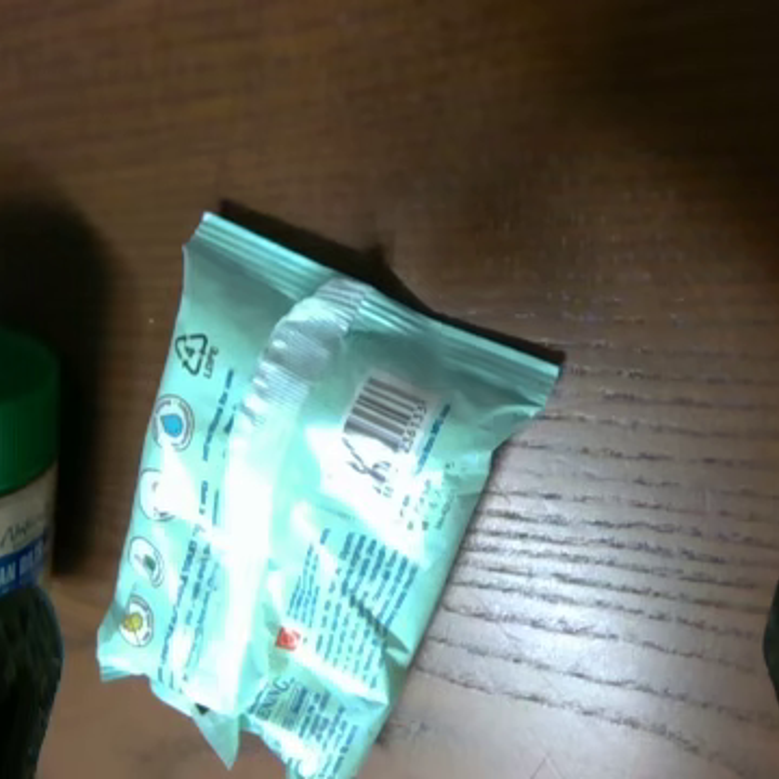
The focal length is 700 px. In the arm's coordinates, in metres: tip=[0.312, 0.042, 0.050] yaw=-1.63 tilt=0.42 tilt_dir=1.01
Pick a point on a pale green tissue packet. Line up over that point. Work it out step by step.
Pale green tissue packet: pixel (336, 412)
Going straight down, the gripper lands at: (507, 488)
Offset right in the picture ≈ -0.030 m
Offset up in the picture ≈ 0.019 m
Picture right, in the arm's axes = (cos(yaw), sin(yaw)) = (cos(-1.63), sin(-1.63)) = (-0.059, -0.998)
Picture up, in the arm's axes = (-sin(yaw), cos(yaw)) = (0.998, -0.059)
Move = offset right * picture right + offset up * picture up = -0.030 * (-0.059, -0.998) + 0.019 * (0.998, -0.059) = (0.021, 0.029) m
New position = tip + move = (0.312, 0.042) + (0.021, 0.029) = (0.333, 0.071) m
Length of the move = sqrt(0.021^2 + 0.029^2) = 0.036 m
Already lined up (within 0.02 m)? 0.036 >= 0.02, so no
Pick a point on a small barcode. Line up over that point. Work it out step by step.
Small barcode: pixel (390, 407)
Going straight down, the gripper lands at: (507, 488)
Offset right in the picture ≈ -0.020 m
Offset up in the picture ≈ 0.020 m
Picture right, in the arm's axes = (cos(yaw), sin(yaw)) = (cos(-1.63), sin(-1.63)) = (-0.059, -0.998)
Picture up, in the arm's axes = (-sin(yaw), cos(yaw)) = (0.998, -0.059)
Move = offset right * picture right + offset up * picture up = -0.020 * (-0.059, -0.998) + 0.020 * (0.998, -0.059) = (0.021, 0.019) m
New position = tip + move = (0.312, 0.042) + (0.021, 0.019) = (0.333, 0.061) m
Length of the move = sqrt(0.021^2 + 0.019^2) = 0.028 m
Already lined up (within 0.02 m)? 0.028 >= 0.02, so no
